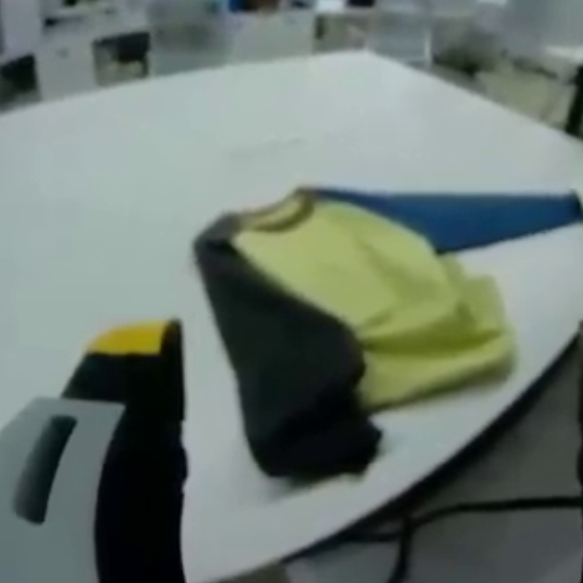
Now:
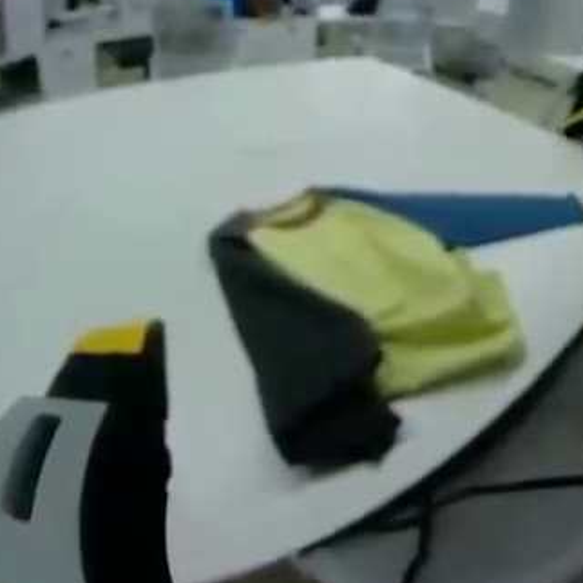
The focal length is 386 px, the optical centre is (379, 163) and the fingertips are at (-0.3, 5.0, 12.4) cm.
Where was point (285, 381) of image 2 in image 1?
[266, 391]
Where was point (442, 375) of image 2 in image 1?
[428, 387]
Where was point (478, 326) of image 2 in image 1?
[467, 335]
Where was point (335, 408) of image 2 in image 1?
[317, 420]
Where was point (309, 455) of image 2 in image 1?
[289, 467]
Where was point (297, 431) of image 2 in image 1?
[279, 443]
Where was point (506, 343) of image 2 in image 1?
[495, 352]
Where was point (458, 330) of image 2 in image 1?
[446, 339]
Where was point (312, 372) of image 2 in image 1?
[294, 382]
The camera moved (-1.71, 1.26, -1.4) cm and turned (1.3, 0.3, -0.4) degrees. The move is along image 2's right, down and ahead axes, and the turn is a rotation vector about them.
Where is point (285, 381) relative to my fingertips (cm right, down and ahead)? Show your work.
Same point in image 1: (266, 391)
Lens distortion: too large to triangulate
Depth ≈ 26.8 cm
Right of the camera ≈ -7.6 cm
Down from the camera ≈ 17.5 cm
From the fingertips = (right, down, depth) - fingertips = (-7.6, 17.5, 26.8) - (-0.3, 5.0, 12.4) = (-7.3, 12.5, 14.4) cm
Is that point where the fingertips would close? no
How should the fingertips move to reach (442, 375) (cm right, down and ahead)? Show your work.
Same point in image 1: (428, 387)
Lens distortion: too large to triangulate
Depth ≈ 30.4 cm
Right of the camera ≈ 5.6 cm
Down from the camera ≈ 19.0 cm
From the fingertips = (right, down, depth) - fingertips = (5.6, 19.0, 30.4) - (-0.3, 5.0, 12.4) = (5.9, 14.0, 18.0) cm
Is that point where the fingertips would close? no
